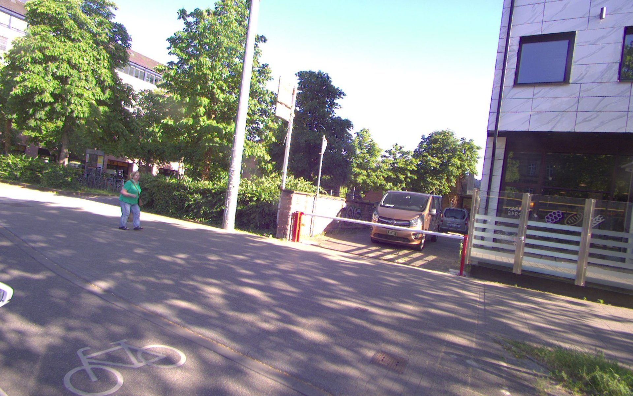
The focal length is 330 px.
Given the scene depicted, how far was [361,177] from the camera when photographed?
109ft

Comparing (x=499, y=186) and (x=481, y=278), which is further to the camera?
(x=499, y=186)

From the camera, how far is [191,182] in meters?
13.4

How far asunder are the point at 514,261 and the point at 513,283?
0.69m

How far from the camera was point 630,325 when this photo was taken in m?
5.42

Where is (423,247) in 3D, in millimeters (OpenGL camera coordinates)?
(3622, -1345, -11202)

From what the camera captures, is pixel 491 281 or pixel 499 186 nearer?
pixel 491 281

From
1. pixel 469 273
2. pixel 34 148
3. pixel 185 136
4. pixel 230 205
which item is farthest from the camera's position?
pixel 34 148

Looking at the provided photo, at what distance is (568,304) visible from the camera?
21.4ft

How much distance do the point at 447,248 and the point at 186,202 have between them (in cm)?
1040

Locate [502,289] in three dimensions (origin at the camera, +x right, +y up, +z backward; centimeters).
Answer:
(400, -174, -707)

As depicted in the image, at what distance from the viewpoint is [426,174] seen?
36.1 meters

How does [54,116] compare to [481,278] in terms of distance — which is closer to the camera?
[481,278]

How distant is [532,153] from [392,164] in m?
25.5

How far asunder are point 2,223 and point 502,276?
40.1ft

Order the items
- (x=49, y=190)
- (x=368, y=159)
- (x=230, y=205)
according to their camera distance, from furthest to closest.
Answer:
(x=368, y=159)
(x=49, y=190)
(x=230, y=205)

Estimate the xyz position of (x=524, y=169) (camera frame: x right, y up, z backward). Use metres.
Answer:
(7.80, 1.35, -12.28)

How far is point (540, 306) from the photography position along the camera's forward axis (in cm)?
604

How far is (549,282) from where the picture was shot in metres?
7.39

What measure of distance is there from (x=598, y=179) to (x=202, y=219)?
14.7 metres

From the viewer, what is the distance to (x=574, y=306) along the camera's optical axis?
6.34 metres

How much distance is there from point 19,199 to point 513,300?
58.1 ft

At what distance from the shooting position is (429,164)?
34270mm
